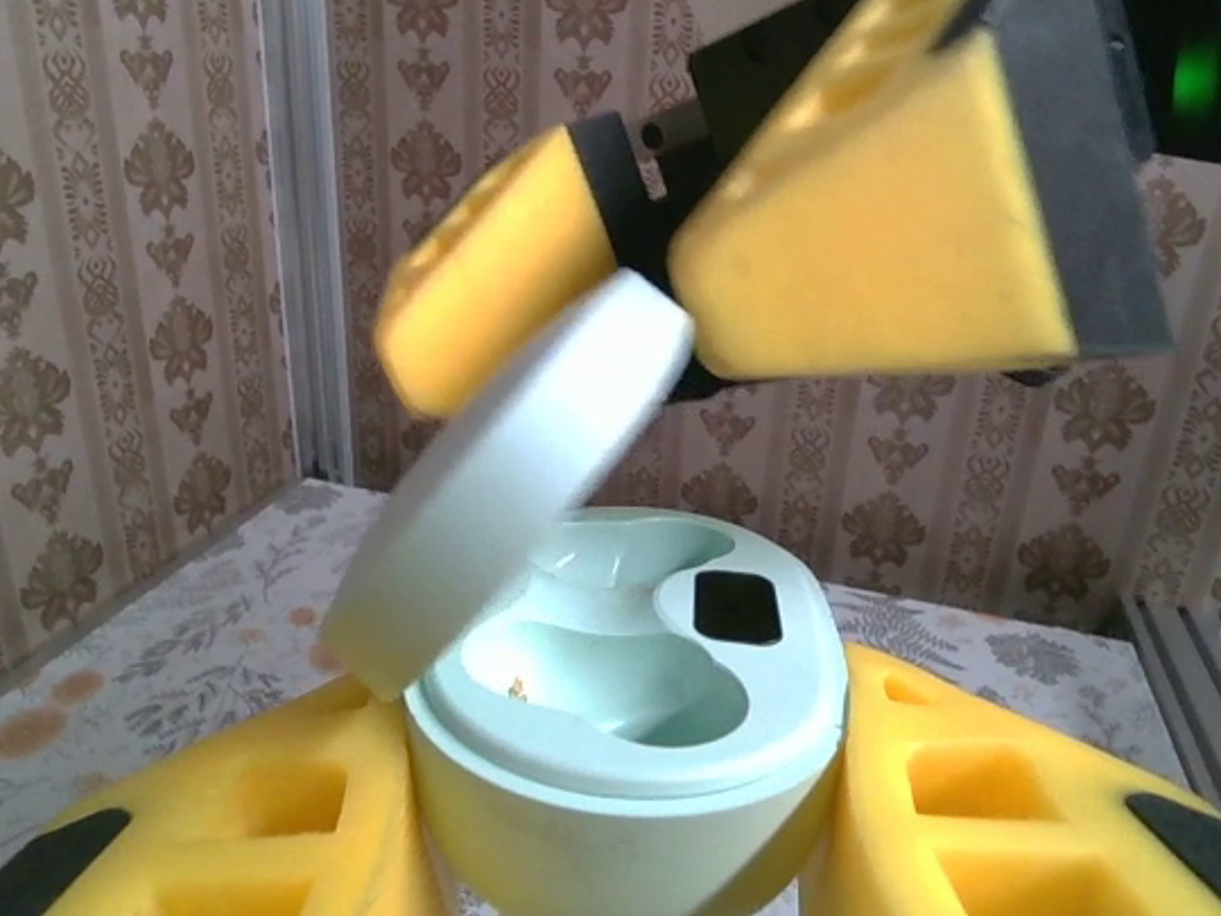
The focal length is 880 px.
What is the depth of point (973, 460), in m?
0.70
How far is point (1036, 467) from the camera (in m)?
0.69
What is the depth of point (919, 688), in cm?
7.9
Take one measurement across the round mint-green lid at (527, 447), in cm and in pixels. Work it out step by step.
Actual span: about 3.9 cm
Edge pixels: (353, 672), (652, 286)
Span in the image = sqrt((652 - 353)^2 + (672 - 286)^2) = 488 px
